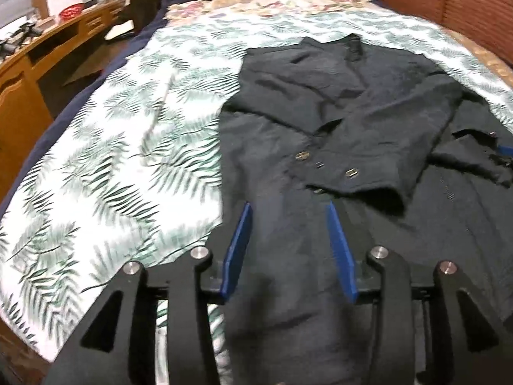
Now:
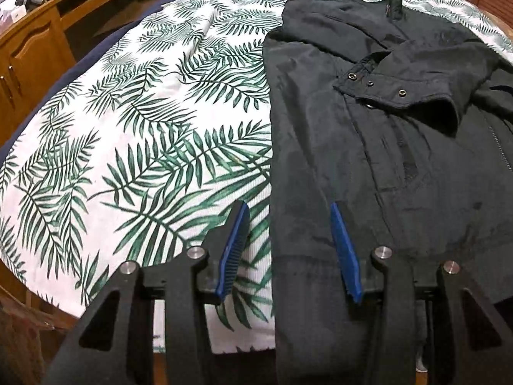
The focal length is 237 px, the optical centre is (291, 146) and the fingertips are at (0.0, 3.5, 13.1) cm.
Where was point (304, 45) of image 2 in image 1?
[256, 118]
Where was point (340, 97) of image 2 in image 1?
[290, 182]
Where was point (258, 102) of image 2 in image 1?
[214, 191]
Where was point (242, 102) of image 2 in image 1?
[199, 191]
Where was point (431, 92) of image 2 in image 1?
[377, 176]
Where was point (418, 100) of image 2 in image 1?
[364, 185]
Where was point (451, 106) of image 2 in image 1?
[396, 192]
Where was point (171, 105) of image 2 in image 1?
[137, 195]
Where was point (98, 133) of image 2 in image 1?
[77, 223]
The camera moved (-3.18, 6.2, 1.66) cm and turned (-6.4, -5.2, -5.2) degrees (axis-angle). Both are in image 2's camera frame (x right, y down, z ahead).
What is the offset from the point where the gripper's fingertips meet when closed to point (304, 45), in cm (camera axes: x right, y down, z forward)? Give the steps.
Match in image 1: (256, 118)
Lens distortion: too large to triangulate
Depth ≈ 30.8 cm
Right of the camera ≈ 1.7 cm
Down from the camera ≈ -14.1 cm
From the fingertips = (right, down, depth) - fingertips = (1.7, -14.1, 30.8) - (0.0, 3.5, 13.1) = (1.7, -17.6, 17.7) cm
Between the fingers? no
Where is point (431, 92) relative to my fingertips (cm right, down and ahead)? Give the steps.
Match in image 1: (377, 176)
Lens distortion: too large to triangulate
Depth ≈ 18.5 cm
Right of the camera ≈ 12.8 cm
Down from the camera ≈ -5.0 cm
From the fingertips = (right, down, depth) - fingertips = (12.8, -5.0, 18.5) - (0.0, 3.5, 13.1) = (12.8, -8.5, 5.4) cm
Between the fingers? no
